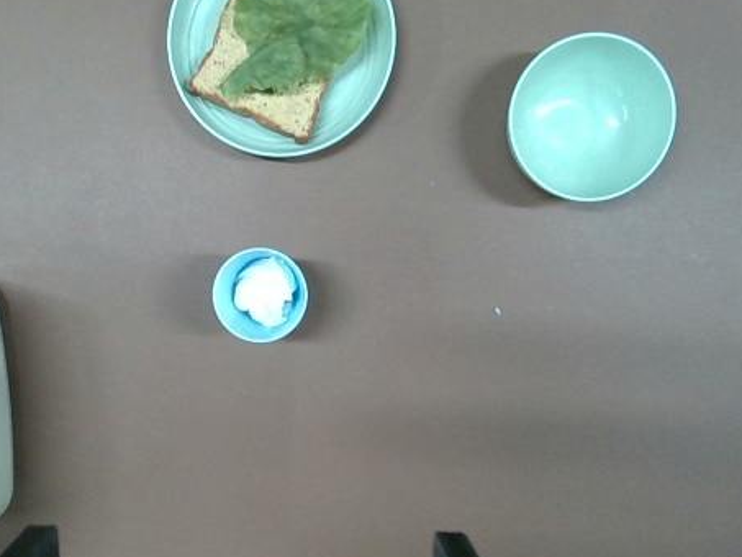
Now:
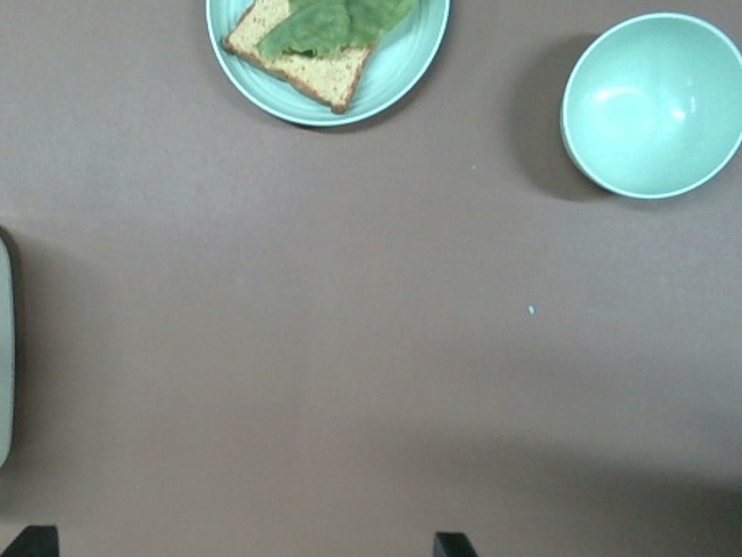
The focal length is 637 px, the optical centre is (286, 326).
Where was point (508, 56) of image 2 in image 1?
[454, 79]
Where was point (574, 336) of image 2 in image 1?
[539, 332]
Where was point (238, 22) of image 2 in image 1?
[199, 65]
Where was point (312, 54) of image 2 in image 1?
[272, 91]
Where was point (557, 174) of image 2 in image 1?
[510, 184]
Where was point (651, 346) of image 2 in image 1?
[609, 335]
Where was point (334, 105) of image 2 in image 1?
[297, 136]
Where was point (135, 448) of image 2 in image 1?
[135, 477]
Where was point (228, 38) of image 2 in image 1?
[191, 81]
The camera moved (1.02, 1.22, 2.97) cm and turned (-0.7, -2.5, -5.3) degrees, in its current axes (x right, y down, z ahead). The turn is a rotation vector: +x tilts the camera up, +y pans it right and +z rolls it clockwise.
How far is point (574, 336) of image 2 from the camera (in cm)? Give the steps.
In image 1: (539, 332)
Lens distortion: small
Without the rotation = (539, 332) rotated by (0.7, 2.5, 5.3) degrees = (570, 349)
Shift in y = 349 − 336 = 13 px
Pixels from centre = 349 − 326 = 23 px
Depth = (focal length × move down − pixels from centre × move ahead) / shift = (637 × 1.22 − 23 × 2.97) / 13 = (777.14 − 68.31) / 13 = 708.83 / 13 = 54.5 cm
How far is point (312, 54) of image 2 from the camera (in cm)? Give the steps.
In image 1: (272, 91)
Lens distortion: small
Without the rotation = (272, 91) rotated by (0.7, 2.5, 5.3) degrees = (322, 83)
Shift in y = 83 − 54 = 29 px
Pixels from centre = 83 − 326 = -243 px
Depth = (focal length × move down − pixels from centre × move ahead) / shift = (637 × 1.22 − (-243) × 2.97) / 29 = (777.14 − (-721.71)) / 29 = 1498.85 / 29 = 51.7 cm
